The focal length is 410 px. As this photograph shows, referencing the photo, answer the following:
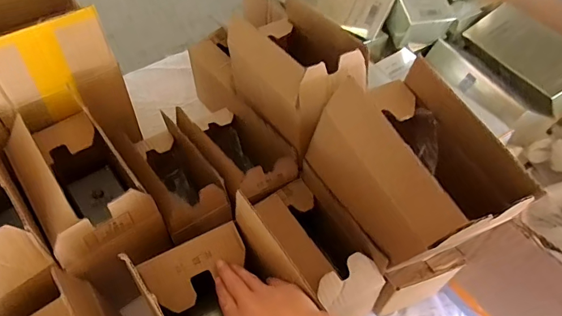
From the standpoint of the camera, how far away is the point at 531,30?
659mm

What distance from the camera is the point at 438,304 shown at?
1.960ft

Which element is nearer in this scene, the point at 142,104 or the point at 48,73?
the point at 48,73

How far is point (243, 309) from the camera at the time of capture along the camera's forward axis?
0.369 metres

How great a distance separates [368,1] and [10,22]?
0.555 metres

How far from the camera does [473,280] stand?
522mm

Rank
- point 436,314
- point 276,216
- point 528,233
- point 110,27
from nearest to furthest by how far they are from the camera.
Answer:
point 528,233 < point 276,216 < point 436,314 < point 110,27

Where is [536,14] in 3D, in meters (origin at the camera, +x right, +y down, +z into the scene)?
(0.386, -0.214, 0.715)

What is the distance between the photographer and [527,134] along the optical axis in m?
0.621

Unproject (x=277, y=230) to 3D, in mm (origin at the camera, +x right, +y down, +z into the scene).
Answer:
(-7, 94, 520)

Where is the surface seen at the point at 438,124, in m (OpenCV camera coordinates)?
(0.154, -0.031, 0.441)

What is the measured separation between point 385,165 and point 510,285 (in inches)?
8.57

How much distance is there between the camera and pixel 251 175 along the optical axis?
0.549 metres

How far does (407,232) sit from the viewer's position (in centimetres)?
39.8

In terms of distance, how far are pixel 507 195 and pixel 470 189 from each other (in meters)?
0.041

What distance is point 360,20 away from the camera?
2.146 feet

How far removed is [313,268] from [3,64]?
472 mm

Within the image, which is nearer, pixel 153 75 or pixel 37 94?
pixel 37 94

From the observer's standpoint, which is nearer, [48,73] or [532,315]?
[532,315]

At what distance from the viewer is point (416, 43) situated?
702 millimetres

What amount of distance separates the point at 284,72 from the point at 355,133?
0.137m

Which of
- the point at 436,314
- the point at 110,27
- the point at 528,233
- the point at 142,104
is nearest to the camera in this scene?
the point at 528,233

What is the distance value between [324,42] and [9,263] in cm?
46.5
